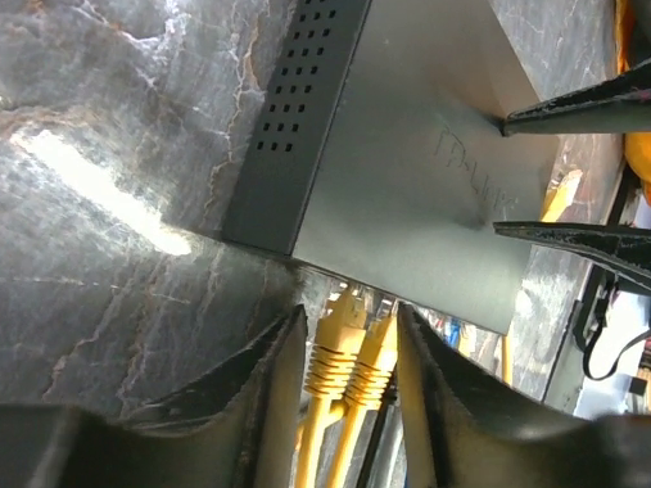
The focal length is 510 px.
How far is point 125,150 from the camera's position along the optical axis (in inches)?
4.15

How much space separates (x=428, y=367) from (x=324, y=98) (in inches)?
2.52

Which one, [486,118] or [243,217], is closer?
[243,217]

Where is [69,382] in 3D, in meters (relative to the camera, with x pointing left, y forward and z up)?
(0.052, 0.105, -0.028)

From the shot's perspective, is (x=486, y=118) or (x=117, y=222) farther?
(x=486, y=118)

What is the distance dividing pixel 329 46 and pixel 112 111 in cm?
5.1

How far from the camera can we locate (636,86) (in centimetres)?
14.1

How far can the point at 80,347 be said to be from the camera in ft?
0.346

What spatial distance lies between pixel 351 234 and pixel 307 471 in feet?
0.234

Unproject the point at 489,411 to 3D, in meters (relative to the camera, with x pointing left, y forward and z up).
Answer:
(-0.024, 0.072, -0.025)

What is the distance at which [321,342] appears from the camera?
14.5 centimetres

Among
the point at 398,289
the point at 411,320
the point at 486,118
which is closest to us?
the point at 411,320

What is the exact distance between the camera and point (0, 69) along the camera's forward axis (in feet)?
0.285

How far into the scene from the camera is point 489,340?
28.6 centimetres

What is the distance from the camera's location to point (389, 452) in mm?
188

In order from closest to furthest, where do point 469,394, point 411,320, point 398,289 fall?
point 469,394 → point 411,320 → point 398,289

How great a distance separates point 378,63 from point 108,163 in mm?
65

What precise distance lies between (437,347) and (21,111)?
9.0cm

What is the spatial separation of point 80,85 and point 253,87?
42 millimetres

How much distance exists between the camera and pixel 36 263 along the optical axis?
96mm

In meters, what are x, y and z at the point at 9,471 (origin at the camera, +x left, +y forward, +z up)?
(0.020, 0.033, -0.015)

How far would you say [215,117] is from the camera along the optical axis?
0.120 metres
